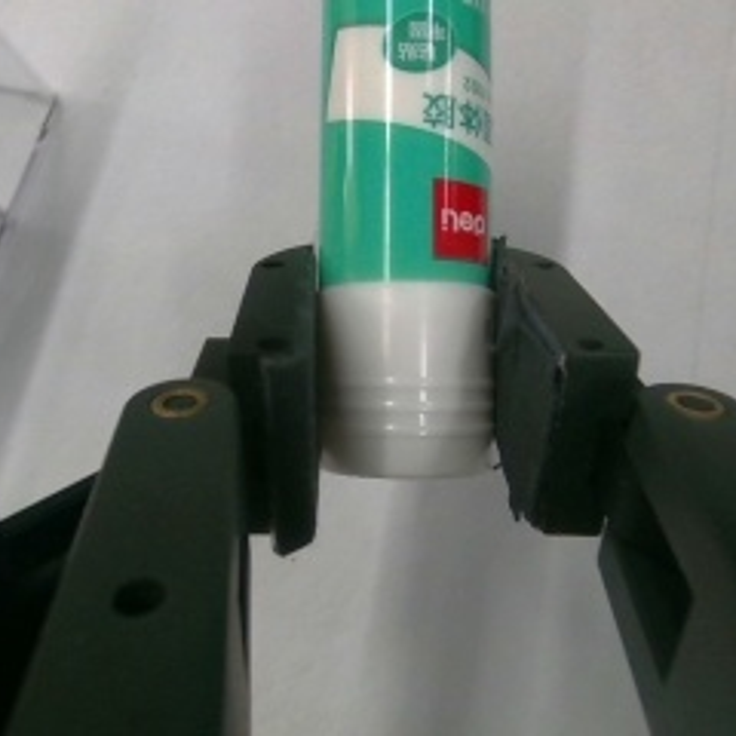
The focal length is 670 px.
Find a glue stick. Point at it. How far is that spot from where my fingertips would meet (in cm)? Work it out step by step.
Where the fingertips would meet: pixel (384, 339), depth ≈ 10.8 cm
Glue stick: pixel (406, 47), depth ≈ 8.0 cm
Ahead = object depth - fingertip depth = 8.0 - 10.8 = -2.8 cm
Right of the fingertips ≈ 0.1 cm
Down from the fingertips ≈ -3.4 cm
Straight-line distance = sqrt(ahead^2 + right^2 + down^2) = sqrt((-2.8)^2 + 0.1^2 + (-3.4)^2) = 4.4 cm
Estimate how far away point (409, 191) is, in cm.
7.9
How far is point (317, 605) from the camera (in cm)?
14.4
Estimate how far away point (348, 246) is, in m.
0.081
